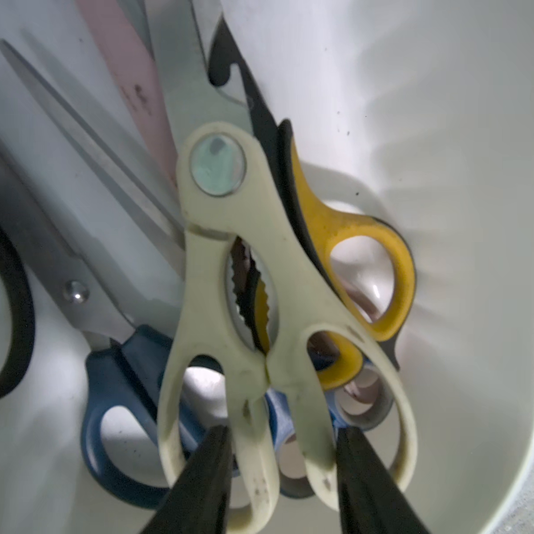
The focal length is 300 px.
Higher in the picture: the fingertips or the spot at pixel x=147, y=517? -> The fingertips
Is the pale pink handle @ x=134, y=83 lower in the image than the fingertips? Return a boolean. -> False
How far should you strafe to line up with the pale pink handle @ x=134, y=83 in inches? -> 1.8 to the left
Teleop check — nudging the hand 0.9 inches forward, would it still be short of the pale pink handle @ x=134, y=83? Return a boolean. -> True
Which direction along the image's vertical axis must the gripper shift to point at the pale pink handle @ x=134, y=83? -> up
